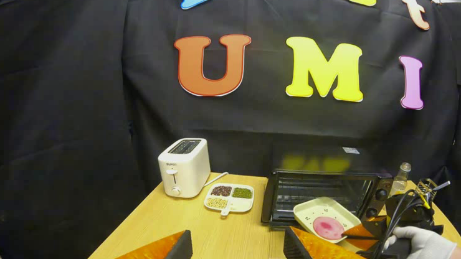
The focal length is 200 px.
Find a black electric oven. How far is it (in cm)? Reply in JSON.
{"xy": [335, 172], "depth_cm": 41.2}
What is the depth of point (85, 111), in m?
0.541
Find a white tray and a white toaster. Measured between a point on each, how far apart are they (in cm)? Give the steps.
White tray: pixel (238, 205), depth: about 55.6 cm
White toaster: pixel (183, 161), depth: about 54.6 cm
Gap across the image: about 21.3 cm
Depth gap = 55.6 - 54.6 = 1.0 cm
Distance = sqrt(gap across the image^2 + depth gap^2) = sqrt(21.3^2 + 1.0^2) = 21.3 cm
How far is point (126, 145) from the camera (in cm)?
74.2
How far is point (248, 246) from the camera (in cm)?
42.2
